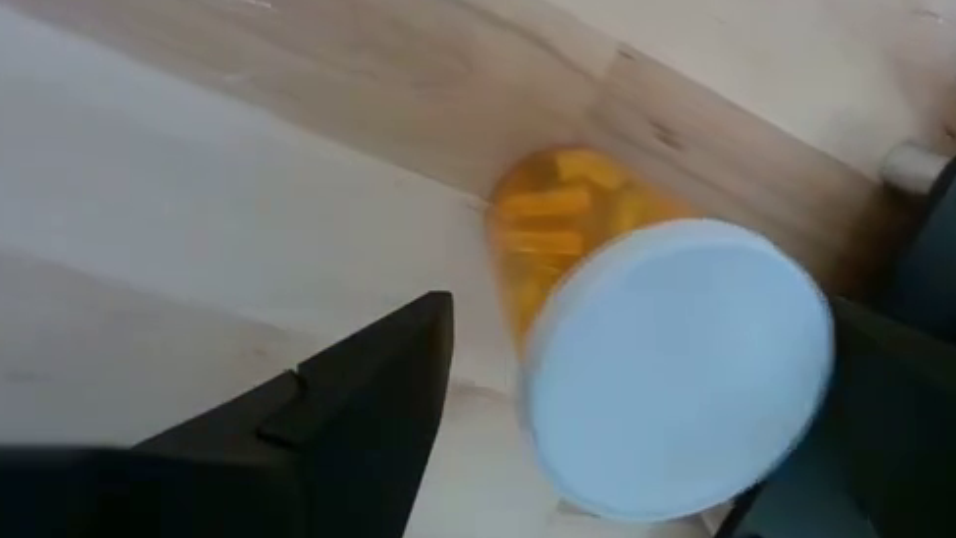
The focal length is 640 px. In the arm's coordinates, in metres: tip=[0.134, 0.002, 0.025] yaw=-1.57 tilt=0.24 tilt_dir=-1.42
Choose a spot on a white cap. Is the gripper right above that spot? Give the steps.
White cap: at (678, 366)
Where the gripper would land: (631, 319)
Error right in the picture: about -0.002 m
Error up in the picture: about 0.005 m, after correcting for the viewing angle (in raw pixels, the point is below the landing spot)
Picture right, in the arm's axes = (cos(yaw), sin(yaw)) = (cos(-1.57), sin(-1.57)) = (0.001, -1.000)
Picture up, in the arm's axes = (-sin(yaw), cos(yaw)) = (1.000, 0.001)
Move = error right * picture right + error up * picture up = -0.002 * (0.001, -1.000) + 0.005 * (1.000, 0.001) = (0.005, 0.002) m
New position = tip + move = (0.134, 0.002) + (0.005, 0.002) = (0.139, 0.004) m
Length of the move = sqrt(0.005^2 + 0.002^2) = 0.005 m
Lined up (within 0.02 m)? 0.005 < 0.02, so yes
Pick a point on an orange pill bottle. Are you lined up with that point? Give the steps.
Orange pill bottle: at (568, 216)
Where the gripper would land: (631, 319)
Error right in the picture: about -0.006 m
Error up in the picture: about 0.011 m
Picture right, in the arm's axes = (cos(yaw), sin(yaw)) = (cos(-1.57), sin(-1.57)) = (0.001, -1.000)
Picture up, in the arm's axes = (-sin(yaw), cos(yaw)) = (1.000, 0.001)
Move = error right * picture right + error up * picture up = -0.006 * (0.001, -1.000) + 0.011 * (1.000, 0.001) = (0.011, 0.006) m
New position = tip + move = (0.134, 0.002) + (0.011, 0.006) = (0.145, 0.008) m
Length of the move = sqrt(0.011^2 + 0.006^2) = 0.013 m
Lined up (within 0.02 m)? 0.013 < 0.02, so yes
